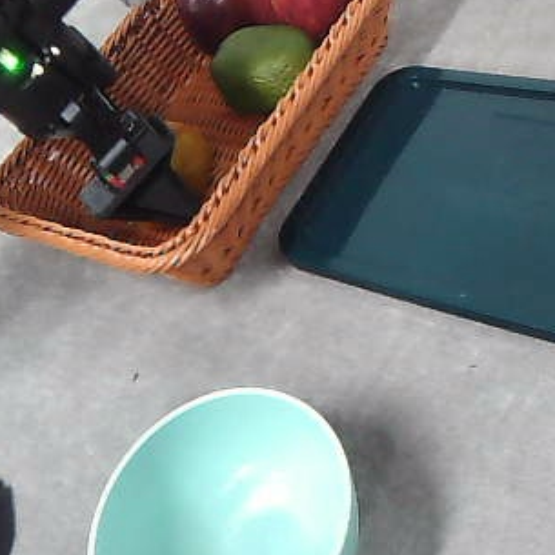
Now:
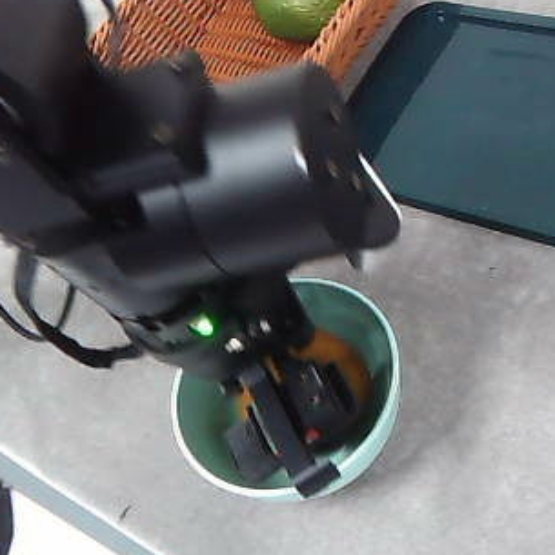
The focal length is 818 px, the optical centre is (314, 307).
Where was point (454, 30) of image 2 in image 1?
[433, 96]
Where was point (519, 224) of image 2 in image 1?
[502, 315]
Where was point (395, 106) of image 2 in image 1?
[366, 181]
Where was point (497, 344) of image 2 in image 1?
[479, 460]
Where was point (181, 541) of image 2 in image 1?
out of view
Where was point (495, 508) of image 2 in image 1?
out of view
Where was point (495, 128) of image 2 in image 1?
[476, 203]
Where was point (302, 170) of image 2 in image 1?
moved
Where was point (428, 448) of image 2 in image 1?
out of view
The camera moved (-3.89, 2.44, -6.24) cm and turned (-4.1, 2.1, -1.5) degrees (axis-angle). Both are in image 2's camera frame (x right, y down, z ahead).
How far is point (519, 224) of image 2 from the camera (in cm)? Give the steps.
Same point in image 1: (502, 315)
Lens distortion: small
With the camera's turn undone = (502, 315) rotated by (4.1, -2.1, 1.5) degrees = (471, 261)
Shift in x = 471 − 519 = -48 px
Pixels from centre = 471 − 314 = 157 px
Depth = (focal length × move right − pixels from centre × move ahead) / shift = (818 × (-3.89) − 157 × (-6.24)) / (-48) = (-3182.02 − (-979.68)) / (-48) = -2202.34 / (-48) = 45.9 cm
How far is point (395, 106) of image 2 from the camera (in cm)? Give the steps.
Same point in image 1: (366, 181)
Lens distortion: small
With the camera's turn undone = (366, 181) rotated by (4.1, -2.1, 1.5) degrees = (341, 122)
Shift in x = 341 − 395 = -54 px
Pixels from centre = 341 − 314 = 27 px
Depth = (focal length × move right − pixels from centre × move ahead) / shift = (818 × (-3.89) − 27 × (-6.24)) / (-54) = (-3182.02 − (-168.48)) / (-54) = -3013.54 / (-54) = 55.8 cm
